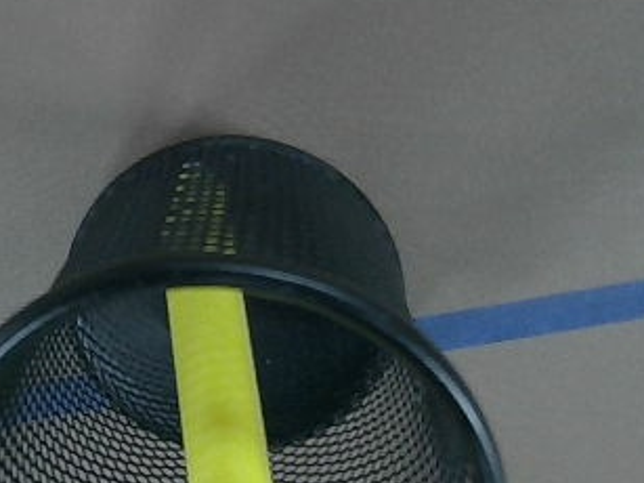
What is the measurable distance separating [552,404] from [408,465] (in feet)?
0.22

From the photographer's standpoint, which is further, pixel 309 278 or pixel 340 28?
pixel 340 28

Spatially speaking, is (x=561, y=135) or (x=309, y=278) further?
(x=561, y=135)

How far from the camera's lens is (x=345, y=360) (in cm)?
23.6

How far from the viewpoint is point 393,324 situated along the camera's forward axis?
142 millimetres

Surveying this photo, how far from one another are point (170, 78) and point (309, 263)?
8.9cm

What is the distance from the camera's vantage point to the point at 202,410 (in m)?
0.18

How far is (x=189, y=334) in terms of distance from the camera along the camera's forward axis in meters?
0.20

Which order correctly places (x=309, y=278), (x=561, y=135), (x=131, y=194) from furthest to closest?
(x=561, y=135), (x=131, y=194), (x=309, y=278)

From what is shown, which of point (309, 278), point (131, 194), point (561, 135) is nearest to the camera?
point (309, 278)

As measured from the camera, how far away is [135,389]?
0.24m

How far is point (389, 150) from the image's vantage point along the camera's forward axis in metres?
0.23

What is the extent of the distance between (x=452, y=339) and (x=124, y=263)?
119 millimetres

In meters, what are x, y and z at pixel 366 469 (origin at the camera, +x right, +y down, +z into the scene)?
(0.010, 0.050, 0.216)

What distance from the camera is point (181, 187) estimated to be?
195mm

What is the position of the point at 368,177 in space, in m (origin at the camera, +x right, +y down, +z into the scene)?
(0.010, -0.015, 0.229)

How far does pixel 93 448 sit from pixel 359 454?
0.06m

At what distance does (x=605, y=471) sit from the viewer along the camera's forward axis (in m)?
0.26

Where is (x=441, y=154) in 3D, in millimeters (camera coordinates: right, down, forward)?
(27, -20, 229)

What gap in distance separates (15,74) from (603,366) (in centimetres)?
15.7

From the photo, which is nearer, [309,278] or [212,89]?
[309,278]

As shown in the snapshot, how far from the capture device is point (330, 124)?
22.5 centimetres
